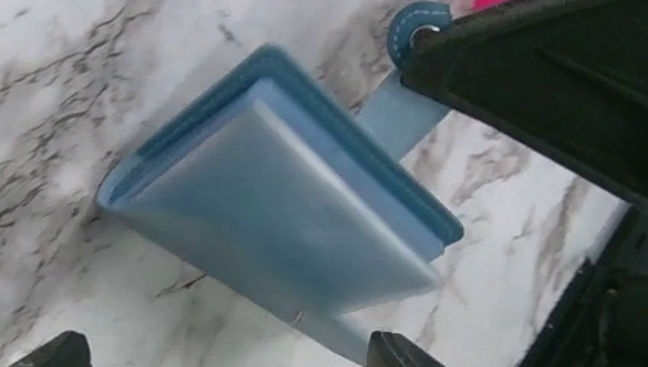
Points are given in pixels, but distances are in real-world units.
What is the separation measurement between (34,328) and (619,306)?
1.140 feet

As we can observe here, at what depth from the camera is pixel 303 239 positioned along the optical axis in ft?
0.619

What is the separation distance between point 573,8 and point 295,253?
0.313 ft

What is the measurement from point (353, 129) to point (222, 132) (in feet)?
0.116

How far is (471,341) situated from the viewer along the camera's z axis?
0.348m

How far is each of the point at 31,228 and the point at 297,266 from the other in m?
0.081

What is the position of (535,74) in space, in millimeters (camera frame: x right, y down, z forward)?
(55, -28, 185)

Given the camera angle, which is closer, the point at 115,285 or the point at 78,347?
the point at 78,347

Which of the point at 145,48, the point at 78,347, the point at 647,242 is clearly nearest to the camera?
the point at 78,347

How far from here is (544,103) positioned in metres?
0.187

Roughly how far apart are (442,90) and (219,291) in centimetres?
10.7

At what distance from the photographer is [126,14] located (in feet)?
0.705

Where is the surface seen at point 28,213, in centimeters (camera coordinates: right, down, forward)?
(-8.9, 0.9, 19.2)

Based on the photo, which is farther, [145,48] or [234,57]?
[234,57]

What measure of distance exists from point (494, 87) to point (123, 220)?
0.118m

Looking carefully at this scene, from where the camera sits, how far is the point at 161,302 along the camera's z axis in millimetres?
223

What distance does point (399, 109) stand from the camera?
0.204 metres

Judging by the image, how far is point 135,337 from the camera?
0.710 ft

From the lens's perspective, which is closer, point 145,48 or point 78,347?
point 78,347

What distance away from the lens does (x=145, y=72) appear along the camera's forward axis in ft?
0.721

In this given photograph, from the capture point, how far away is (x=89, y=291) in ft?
0.673

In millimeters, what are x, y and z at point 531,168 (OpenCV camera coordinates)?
(113, -7, 380)

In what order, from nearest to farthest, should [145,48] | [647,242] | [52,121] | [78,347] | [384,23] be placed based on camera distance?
[78,347] < [52,121] < [145,48] < [384,23] < [647,242]
